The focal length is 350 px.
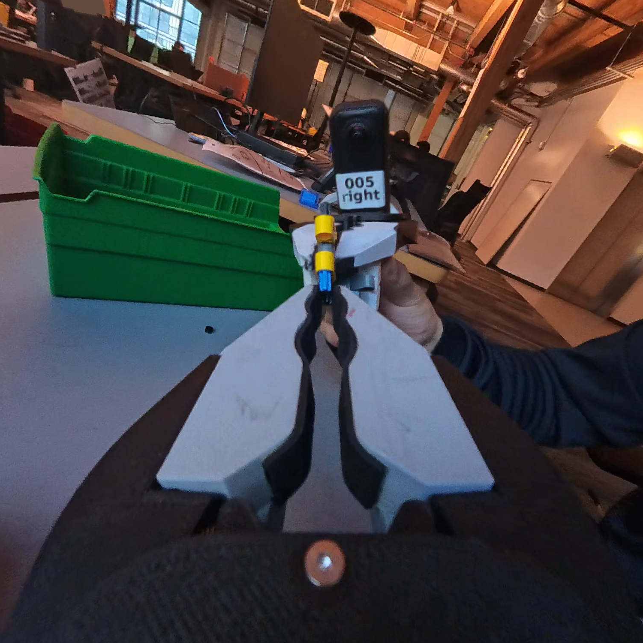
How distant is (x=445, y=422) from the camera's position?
7.5 cm

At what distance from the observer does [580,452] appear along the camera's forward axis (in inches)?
70.32

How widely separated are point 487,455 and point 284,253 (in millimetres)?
325

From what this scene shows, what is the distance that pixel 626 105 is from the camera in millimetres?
4490

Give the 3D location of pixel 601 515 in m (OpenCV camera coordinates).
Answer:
(1.144, 0.791, 1.385)

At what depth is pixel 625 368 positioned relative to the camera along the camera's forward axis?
343 mm

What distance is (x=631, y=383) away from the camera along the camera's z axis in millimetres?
339

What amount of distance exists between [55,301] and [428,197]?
72.61 inches

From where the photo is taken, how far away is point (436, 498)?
6.2 cm

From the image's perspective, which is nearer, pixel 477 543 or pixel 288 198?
pixel 477 543

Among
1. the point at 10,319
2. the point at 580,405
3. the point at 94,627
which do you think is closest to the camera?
the point at 94,627

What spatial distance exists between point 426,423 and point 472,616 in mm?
35

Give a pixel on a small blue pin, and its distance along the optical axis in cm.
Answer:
(325, 280), 13.9 cm

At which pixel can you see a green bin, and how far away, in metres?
(157, 222), 0.295 metres

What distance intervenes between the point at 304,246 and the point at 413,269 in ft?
1.59

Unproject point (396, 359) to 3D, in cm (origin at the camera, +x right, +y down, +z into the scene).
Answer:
(2.1, 1.0, 9.3)

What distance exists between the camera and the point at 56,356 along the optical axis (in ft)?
0.82

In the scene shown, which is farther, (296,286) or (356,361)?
(296,286)

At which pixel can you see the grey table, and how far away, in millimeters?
[73,356], 256 millimeters

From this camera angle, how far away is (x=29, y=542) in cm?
15.8
